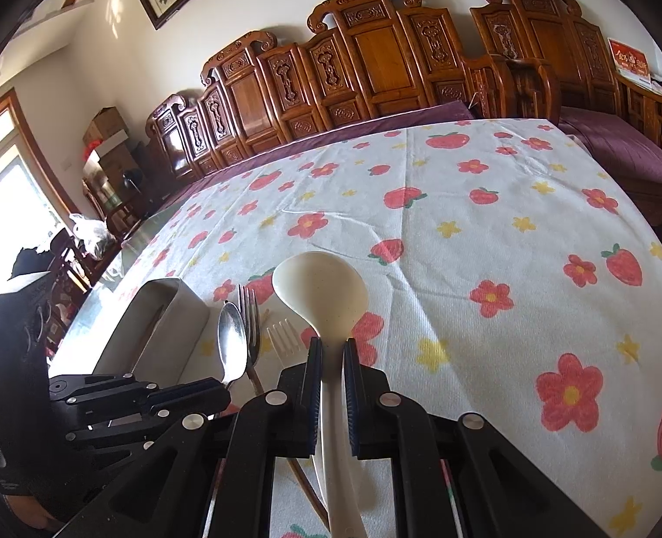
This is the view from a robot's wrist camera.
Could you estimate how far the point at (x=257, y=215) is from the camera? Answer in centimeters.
43.5 centimeters

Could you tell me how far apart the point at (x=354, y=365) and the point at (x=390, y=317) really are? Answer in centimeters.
11.5 centimeters

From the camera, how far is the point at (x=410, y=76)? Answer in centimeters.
87.7 centimeters

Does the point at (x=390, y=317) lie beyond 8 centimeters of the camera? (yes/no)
Yes

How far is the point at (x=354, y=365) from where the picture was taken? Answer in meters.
0.096 meters

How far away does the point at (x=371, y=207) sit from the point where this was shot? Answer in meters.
0.325 meters

